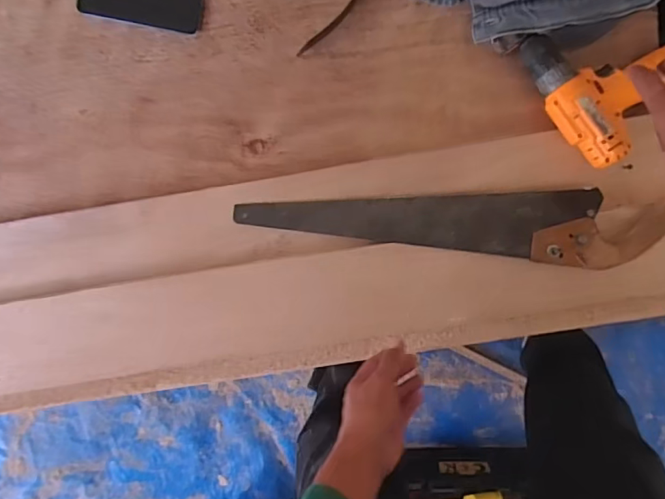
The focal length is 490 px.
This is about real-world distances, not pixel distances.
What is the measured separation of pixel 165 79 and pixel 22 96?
0.621 ft

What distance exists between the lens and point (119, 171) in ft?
2.277

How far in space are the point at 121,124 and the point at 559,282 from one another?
627 mm

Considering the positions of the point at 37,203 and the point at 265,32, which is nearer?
the point at 265,32

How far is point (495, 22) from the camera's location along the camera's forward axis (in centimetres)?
58.3

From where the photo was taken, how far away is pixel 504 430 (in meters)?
1.107

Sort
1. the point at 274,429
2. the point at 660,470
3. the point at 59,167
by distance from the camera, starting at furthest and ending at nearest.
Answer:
the point at 274,429 → the point at 59,167 → the point at 660,470

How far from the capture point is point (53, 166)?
2.265 feet

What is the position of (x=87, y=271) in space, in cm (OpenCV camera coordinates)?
(-33.8, 3.0, 70.4)

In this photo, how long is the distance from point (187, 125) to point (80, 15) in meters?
0.182

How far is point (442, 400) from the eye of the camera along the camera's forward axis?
1.099 m

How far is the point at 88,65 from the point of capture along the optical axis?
0.657 meters

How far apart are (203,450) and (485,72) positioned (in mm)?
994

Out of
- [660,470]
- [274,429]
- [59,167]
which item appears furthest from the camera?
[274,429]

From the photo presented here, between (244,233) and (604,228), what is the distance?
1.550 ft

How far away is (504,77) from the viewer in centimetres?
64.3

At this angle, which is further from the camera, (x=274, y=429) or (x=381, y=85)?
(x=274, y=429)

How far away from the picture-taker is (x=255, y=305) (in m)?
0.698

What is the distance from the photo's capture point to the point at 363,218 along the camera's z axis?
2.146ft

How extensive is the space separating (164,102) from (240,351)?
1.176 ft

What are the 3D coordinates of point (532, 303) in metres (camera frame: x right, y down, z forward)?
(0.274, 0.074, 0.661)

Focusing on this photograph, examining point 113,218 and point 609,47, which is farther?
point 113,218

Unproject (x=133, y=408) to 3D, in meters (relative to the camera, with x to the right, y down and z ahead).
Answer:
(-0.437, 0.350, 1.132)
